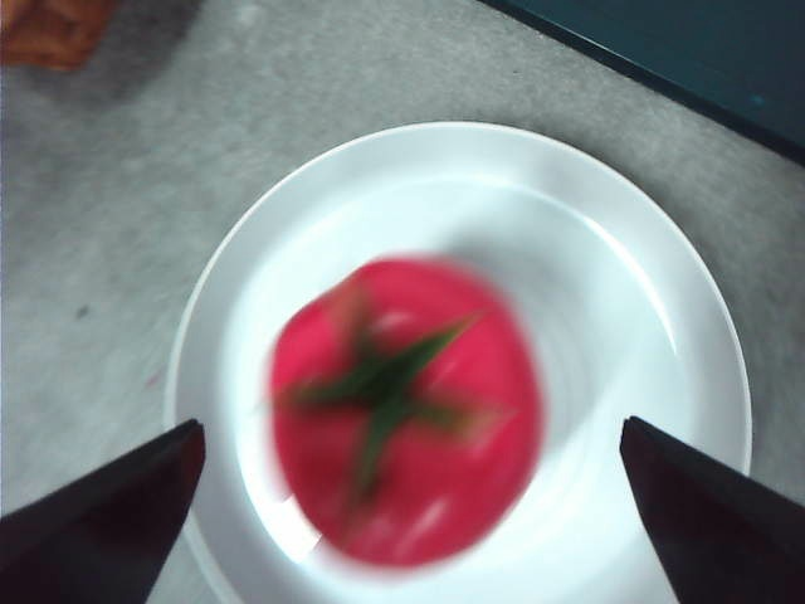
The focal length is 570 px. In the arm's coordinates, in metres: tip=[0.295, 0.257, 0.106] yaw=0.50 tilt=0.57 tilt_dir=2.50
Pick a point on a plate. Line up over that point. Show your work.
Plate: pixel (619, 307)
Going straight down, the gripper lands at: (435, 430)
Gap right in the picture ~ 0.050 m
Gap up in the picture ~ 0.037 m
Picture right, in the arm's axes = (cos(yaw), sin(yaw)) = (cos(0.50), sin(0.50)) = (0.878, 0.479)
Picture up, in the arm's axes = (-sin(yaw), cos(yaw)) = (-0.479, 0.878)
Move = gap right * picture right + gap up * picture up = 0.050 * (0.878, 0.479) + 0.037 * (-0.479, 0.878) = (0.026, 0.056) m
New position = tip + move = (0.295, 0.257) + (0.026, 0.056) = (0.321, 0.313) m
Length of the move = sqrt(0.026**2 + 0.056**2) = 0.062 m
Already lined up (within 0.02 m)? 0.062 >= 0.02, so no
